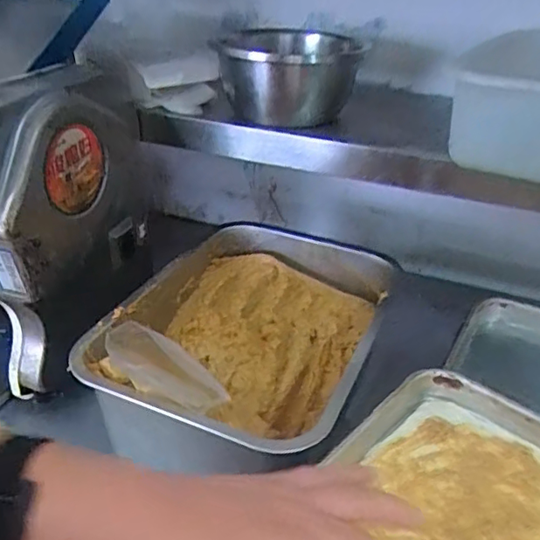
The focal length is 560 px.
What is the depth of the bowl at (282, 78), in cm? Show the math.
Opposite edges: (216, 49), (367, 49)
Real span ≈ 19.5 cm
Span in pixels = 367 − 216 = 151 px
Depth = focal length × real span / span in pixels = 560 × 19.5 / 151 = 72.3 cm
